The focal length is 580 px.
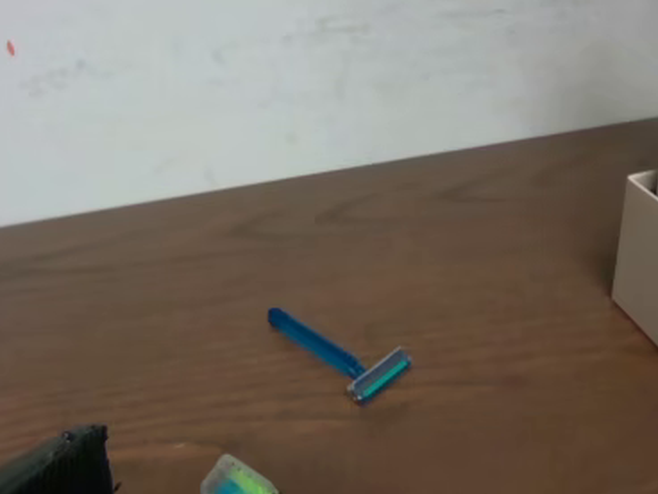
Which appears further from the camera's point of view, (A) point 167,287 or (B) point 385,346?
(A) point 167,287

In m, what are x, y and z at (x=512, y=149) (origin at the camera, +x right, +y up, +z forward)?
(0.197, 0.105, 0.609)

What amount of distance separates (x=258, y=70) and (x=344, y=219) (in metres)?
0.167

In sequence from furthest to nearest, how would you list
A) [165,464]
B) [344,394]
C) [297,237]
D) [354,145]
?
[354,145] → [297,237] → [344,394] → [165,464]

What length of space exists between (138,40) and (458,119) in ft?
1.052

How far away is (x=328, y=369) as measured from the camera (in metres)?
0.362

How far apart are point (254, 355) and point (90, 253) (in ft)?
0.767

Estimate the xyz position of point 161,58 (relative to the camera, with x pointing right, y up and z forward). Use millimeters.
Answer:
(-152, 173, 545)

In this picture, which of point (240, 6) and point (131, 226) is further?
point (131, 226)

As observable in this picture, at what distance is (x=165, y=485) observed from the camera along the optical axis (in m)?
0.306

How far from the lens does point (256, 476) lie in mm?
287

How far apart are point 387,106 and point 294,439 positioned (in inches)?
14.84

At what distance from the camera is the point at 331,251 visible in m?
0.482

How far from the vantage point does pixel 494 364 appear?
1.130ft

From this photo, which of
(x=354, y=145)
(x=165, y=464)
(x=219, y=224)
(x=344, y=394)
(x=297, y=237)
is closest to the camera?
(x=165, y=464)

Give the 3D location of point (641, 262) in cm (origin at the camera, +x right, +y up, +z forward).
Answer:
(18.4, -0.9, 32.7)

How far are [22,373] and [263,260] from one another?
187mm

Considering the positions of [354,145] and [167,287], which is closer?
[167,287]

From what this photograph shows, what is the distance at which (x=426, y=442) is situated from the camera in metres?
0.303

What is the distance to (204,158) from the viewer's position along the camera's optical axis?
0.599 meters

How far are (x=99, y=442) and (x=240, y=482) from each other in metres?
0.206

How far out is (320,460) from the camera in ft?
0.998

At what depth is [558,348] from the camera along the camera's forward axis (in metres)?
0.348
